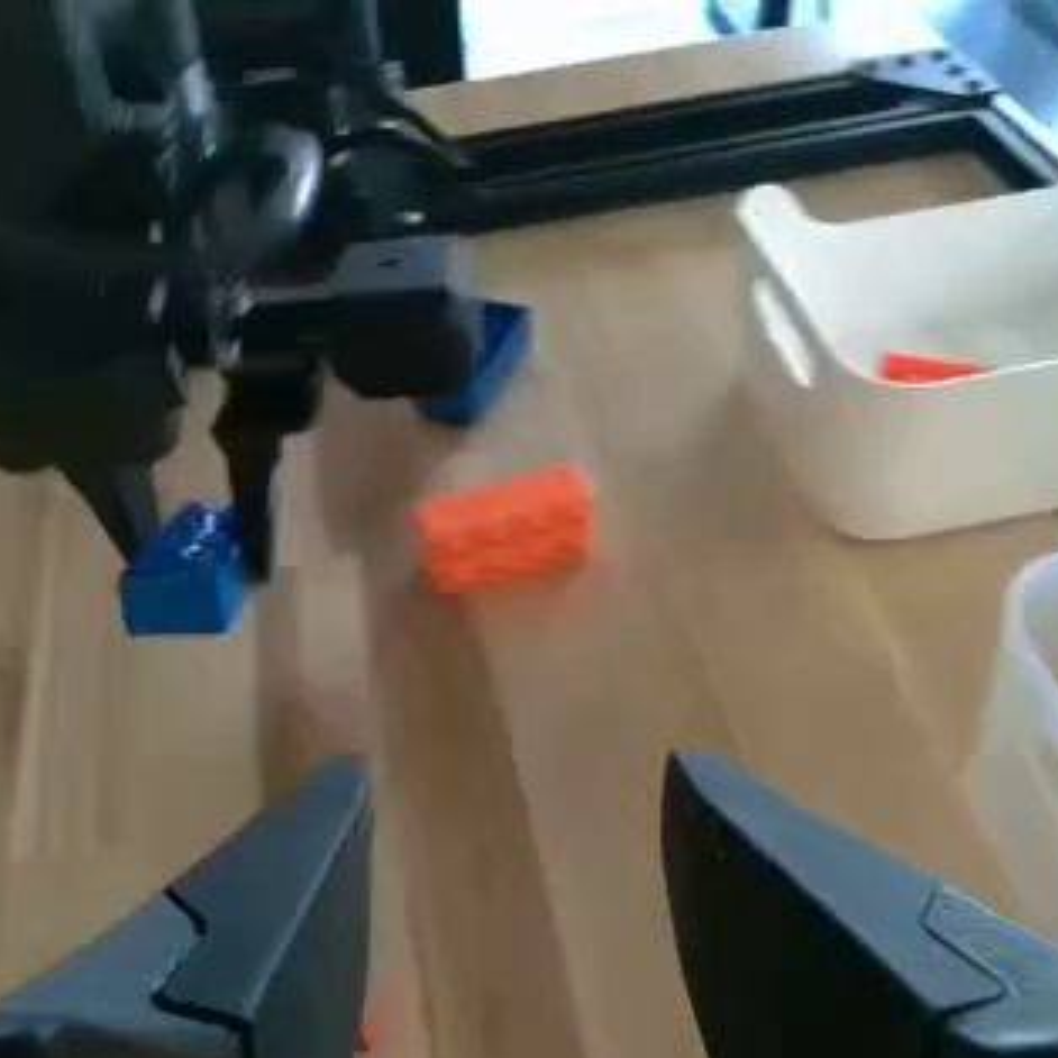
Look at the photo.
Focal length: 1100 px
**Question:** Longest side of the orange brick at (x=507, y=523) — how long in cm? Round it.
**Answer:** About 7 cm, I think.

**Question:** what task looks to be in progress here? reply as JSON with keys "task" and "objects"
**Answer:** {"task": "picking up toy bricks from the table, likely to sort them into containers", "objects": ["toy bricks", "containers"]}

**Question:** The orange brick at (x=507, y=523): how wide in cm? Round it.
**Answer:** Roughly 4 cm.

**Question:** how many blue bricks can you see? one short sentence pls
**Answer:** There are two blue bricks in view.

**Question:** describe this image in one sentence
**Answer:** A wrist-camera view of a wooden table with blue and orange-red toy bricks, pale plastic containers on the right, and another black robot gripper holding a blue brick on the left.

